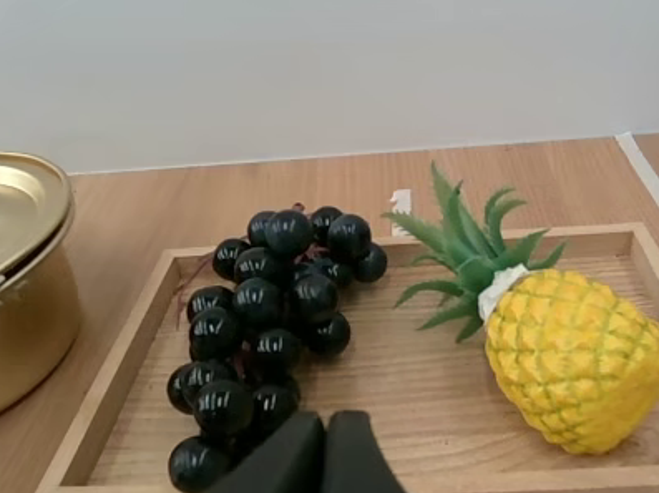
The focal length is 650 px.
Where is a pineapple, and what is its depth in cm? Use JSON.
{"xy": [580, 359], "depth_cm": 21.6}
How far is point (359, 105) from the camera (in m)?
0.463
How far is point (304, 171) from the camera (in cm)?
46.9
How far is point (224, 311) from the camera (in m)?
0.257
